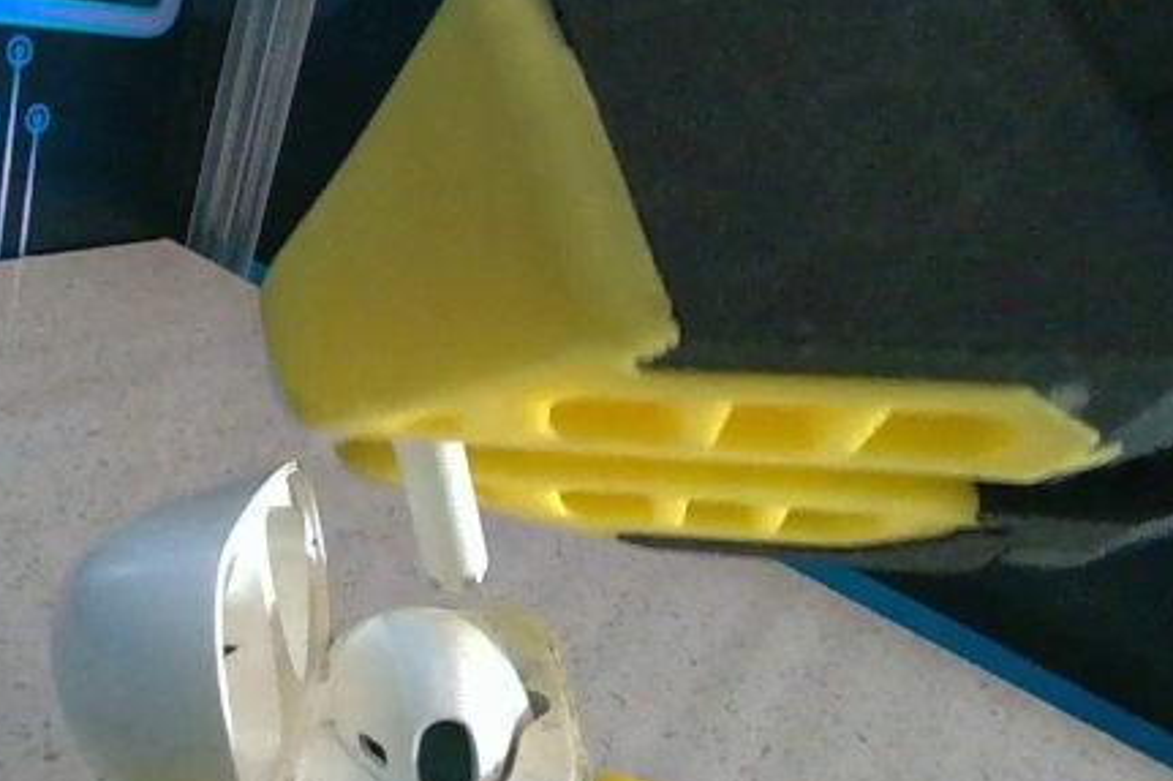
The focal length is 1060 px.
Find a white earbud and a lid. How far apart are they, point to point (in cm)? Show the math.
White earbud: pixel (431, 708), depth: about 6.7 cm
Lid: pixel (191, 621), depth: about 6.4 cm
Gap across the image: about 1.6 cm
Depth gap = 6.7 - 6.4 = 0.3 cm
Distance = sqrt(gap across the image^2 + depth gap^2) = sqrt(1.6^2 + 0.3^2) = 1.6 cm
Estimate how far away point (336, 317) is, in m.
0.09
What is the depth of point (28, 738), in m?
0.33
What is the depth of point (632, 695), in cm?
44.8
